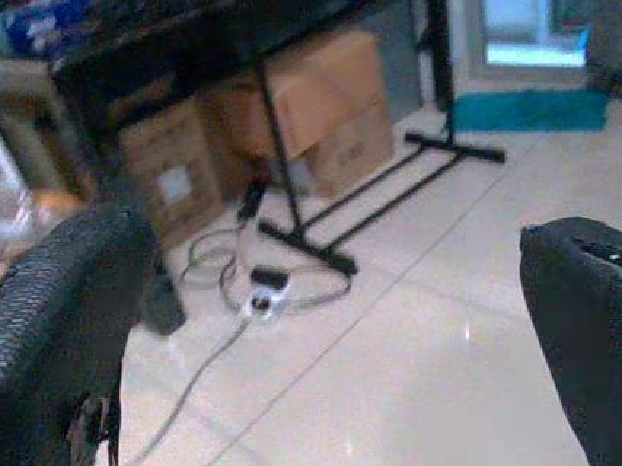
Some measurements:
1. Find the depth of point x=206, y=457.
In camera coordinates, point x=206, y=457 has a depth of 1.120 meters.
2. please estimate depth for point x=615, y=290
Point x=615, y=290 has a depth from the camera of 0.077 meters.
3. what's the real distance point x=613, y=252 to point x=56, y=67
distance from point x=613, y=252 to point x=56, y=67 is roughly 1.152 meters
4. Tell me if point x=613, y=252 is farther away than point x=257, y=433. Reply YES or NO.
NO
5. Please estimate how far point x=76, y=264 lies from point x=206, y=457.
Taking depth into account, point x=76, y=264 and point x=206, y=457 are 1.135 meters apart.
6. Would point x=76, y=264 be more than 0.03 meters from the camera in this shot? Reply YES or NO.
YES
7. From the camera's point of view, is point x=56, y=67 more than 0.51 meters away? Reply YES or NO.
YES
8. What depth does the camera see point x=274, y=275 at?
Seen from the camera, point x=274, y=275 lies at a depth of 1.407 meters.
